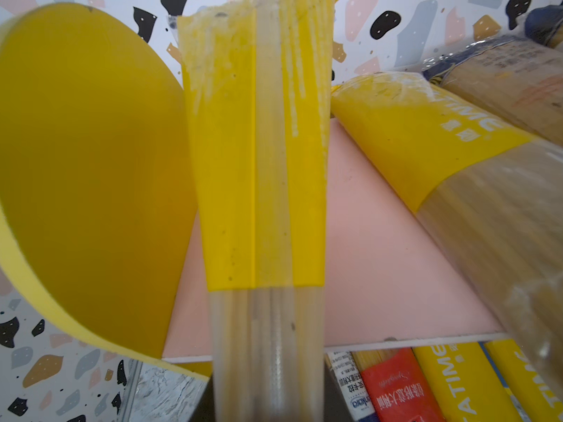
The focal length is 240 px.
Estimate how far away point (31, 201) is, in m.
0.093
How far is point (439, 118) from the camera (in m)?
0.152
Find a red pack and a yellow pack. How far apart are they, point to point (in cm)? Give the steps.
Red pack: pixel (403, 400), depth ≈ 27.0 cm
Yellow pack: pixel (467, 387), depth ≈ 27.2 cm
Gap across the image ≈ 7.5 cm
Depth gap = 27.2 - 27.0 = 0.2 cm
Distance = √(gap across the image² + depth gap²) = √(7.5² + 0.2²) = 7.5 cm
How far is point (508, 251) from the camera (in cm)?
10.1
